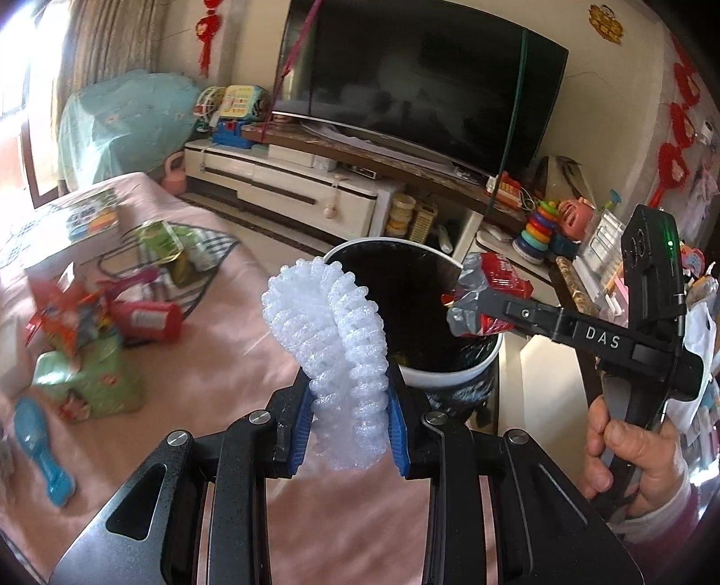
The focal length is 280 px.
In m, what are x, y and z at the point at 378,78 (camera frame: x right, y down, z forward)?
(0.091, -0.906, 0.923)

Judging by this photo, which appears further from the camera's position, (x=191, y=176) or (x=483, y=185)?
(x=191, y=176)

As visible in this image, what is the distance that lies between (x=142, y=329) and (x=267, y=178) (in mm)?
1133

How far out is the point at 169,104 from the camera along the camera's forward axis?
101.3cm

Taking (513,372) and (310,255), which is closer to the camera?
(513,372)

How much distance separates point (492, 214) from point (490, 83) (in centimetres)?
53.4

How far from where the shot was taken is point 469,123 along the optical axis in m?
0.90

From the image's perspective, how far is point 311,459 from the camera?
15.8 centimetres

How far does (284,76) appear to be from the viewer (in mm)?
895

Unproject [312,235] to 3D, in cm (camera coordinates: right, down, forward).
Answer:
(-21.5, -26.1, 124.0)

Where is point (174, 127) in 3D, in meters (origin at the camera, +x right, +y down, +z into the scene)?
(-1.015, -0.926, 1.084)

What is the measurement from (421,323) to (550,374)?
1.780 feet

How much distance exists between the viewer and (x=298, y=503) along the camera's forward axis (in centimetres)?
13.4

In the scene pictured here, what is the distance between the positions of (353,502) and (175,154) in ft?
5.71

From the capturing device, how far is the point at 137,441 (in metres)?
0.13

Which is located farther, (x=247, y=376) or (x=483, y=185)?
(x=483, y=185)

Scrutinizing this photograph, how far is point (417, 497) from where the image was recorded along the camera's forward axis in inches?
5.90

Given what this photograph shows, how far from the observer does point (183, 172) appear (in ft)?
4.21

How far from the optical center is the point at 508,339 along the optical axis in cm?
88.0

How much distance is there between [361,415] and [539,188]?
1283 millimetres

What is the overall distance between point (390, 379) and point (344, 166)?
119.7 centimetres

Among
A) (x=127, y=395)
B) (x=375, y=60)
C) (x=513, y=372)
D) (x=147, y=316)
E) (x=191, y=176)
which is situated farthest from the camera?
(x=191, y=176)

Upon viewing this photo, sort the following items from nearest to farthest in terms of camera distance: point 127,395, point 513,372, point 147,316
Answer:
point 127,395, point 147,316, point 513,372
